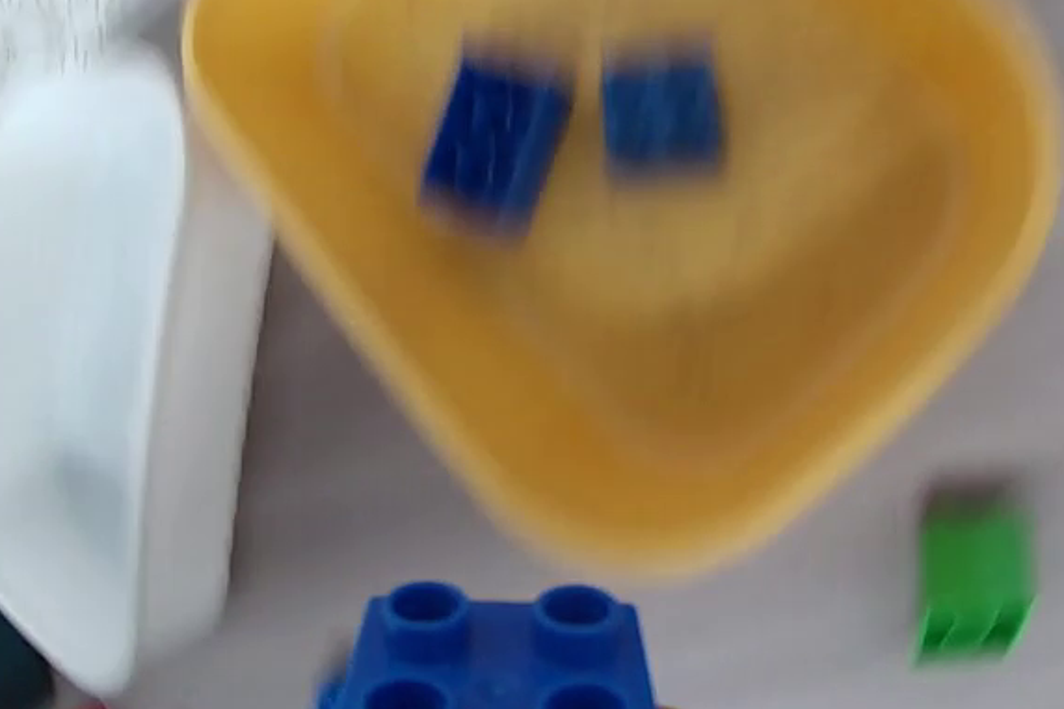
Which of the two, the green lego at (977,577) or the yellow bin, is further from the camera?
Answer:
The yellow bin
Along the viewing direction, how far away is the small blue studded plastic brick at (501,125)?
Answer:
Roughly 22.0 centimetres
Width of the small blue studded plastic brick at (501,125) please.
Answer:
Roughly 3.4 centimetres
